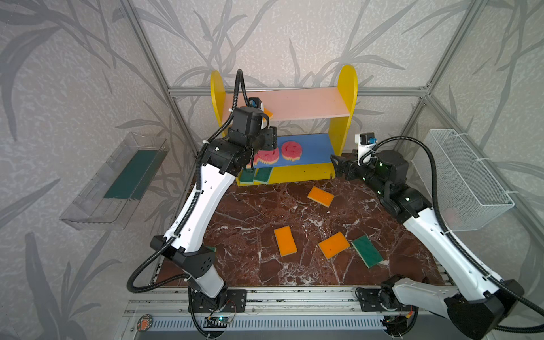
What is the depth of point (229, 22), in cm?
77.8
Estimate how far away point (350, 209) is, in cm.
100.0
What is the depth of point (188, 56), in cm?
85.9
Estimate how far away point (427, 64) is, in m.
0.89
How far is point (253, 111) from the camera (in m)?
0.48
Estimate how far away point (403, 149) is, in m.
1.21
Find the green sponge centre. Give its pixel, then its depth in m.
(263, 176), 1.095 m
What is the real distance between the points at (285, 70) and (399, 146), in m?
0.78
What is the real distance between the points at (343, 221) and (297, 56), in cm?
74.7
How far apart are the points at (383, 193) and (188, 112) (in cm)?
98.5
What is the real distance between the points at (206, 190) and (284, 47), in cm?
69.5
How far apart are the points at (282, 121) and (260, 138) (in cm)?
58.7
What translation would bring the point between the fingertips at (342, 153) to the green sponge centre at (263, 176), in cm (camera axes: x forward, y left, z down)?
39.2, 31.0, 8.8
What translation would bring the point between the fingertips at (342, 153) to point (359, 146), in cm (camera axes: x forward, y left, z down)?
-10.9, -2.0, -1.3
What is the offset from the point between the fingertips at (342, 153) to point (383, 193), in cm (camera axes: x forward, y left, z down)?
-16.1, -6.5, 11.6
